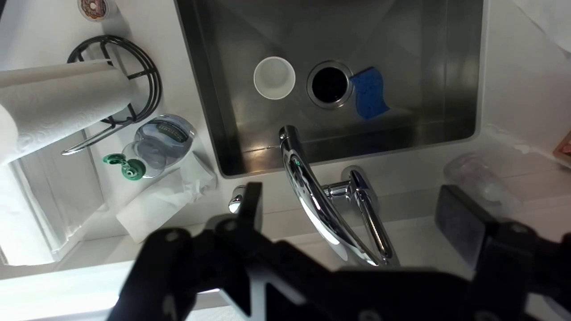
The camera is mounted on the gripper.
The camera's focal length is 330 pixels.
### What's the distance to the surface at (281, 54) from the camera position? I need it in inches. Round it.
~31 inches

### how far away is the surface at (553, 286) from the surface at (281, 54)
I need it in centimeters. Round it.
~74 centimeters

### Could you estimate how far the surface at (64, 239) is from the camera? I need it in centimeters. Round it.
~58 centimeters

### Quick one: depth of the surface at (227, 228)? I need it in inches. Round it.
~4 inches

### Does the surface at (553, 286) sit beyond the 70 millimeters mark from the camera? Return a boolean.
true

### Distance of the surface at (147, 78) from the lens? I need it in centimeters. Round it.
~62 centimeters

